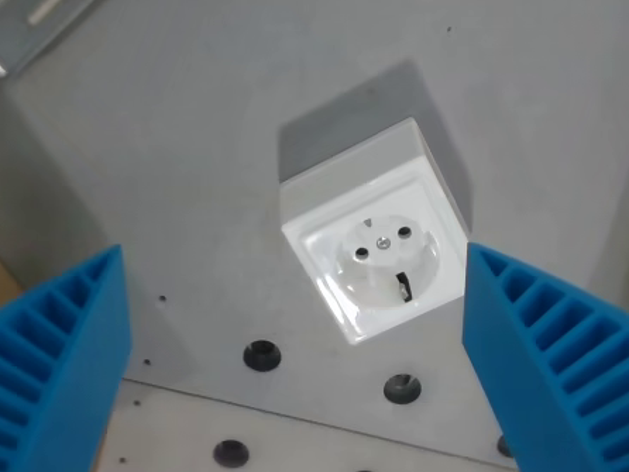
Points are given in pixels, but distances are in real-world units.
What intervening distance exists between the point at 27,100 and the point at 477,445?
0.268m

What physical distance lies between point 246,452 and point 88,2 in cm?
23.0

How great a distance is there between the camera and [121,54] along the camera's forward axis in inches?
13.48

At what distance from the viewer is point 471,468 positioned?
43.4 centimetres

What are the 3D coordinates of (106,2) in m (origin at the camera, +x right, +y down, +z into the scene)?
(-0.081, -0.091, 0.334)

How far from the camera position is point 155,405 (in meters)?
0.415

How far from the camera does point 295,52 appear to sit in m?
0.344

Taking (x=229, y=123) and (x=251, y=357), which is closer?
(x=229, y=123)

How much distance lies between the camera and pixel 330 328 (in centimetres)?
39.9

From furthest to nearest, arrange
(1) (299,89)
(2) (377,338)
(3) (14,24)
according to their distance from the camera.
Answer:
(2) (377,338) → (1) (299,89) → (3) (14,24)

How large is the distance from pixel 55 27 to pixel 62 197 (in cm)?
7.6

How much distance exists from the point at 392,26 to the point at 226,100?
7.3cm

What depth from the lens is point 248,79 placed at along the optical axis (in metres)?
0.348

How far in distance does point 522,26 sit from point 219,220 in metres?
0.148

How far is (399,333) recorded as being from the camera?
0.400m

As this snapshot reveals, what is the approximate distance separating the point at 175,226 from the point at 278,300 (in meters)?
0.059

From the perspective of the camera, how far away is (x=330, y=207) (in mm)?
324

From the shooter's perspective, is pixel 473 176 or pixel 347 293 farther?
pixel 473 176

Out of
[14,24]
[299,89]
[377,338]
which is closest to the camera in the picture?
[14,24]

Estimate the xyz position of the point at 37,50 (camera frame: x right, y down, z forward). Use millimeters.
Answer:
(-107, -72, 331)

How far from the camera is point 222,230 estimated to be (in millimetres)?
376

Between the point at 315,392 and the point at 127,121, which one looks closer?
the point at 127,121

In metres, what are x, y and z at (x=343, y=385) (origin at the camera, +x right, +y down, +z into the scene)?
(0.014, 0.073, 0.412)
